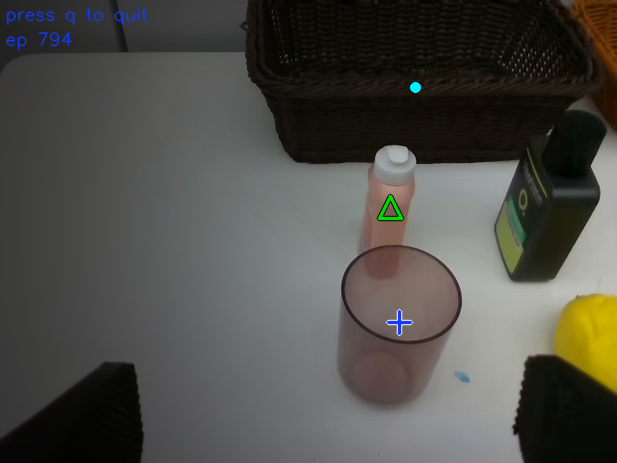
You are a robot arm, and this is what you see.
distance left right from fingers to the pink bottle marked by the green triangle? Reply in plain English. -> It's 5.1 centimeters right.
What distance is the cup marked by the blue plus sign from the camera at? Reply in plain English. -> Looks like 37.3 centimeters.
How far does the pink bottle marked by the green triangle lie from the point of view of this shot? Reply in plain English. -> Around 40.3 centimeters.
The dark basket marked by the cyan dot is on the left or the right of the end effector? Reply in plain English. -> From what I can see, right.
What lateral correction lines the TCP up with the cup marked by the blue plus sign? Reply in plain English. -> 5.3 centimeters right, approximately.
